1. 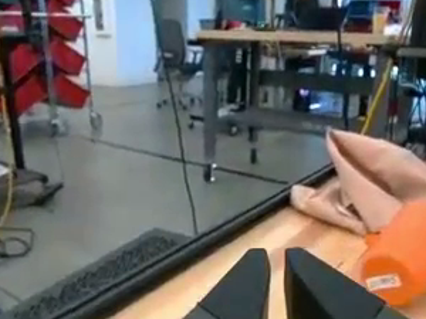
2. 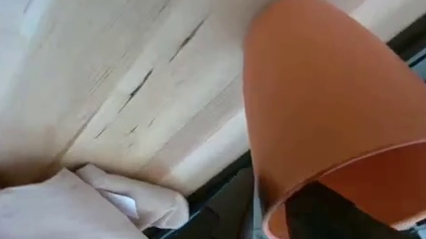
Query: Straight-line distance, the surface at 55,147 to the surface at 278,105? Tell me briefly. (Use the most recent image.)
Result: Best guess: 0.16 meters.
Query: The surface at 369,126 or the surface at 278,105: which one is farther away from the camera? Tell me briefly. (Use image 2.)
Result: The surface at 278,105, I'd say.
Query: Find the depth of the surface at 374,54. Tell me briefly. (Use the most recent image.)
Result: About 0.10 meters from the camera.
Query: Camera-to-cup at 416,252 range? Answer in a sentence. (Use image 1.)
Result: It's 0.39 meters away.
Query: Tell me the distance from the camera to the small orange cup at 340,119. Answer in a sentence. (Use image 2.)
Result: The small orange cup at 340,119 sits about 0.09 meters away.
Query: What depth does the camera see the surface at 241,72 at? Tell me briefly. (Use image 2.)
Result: 0.19 meters from the camera.
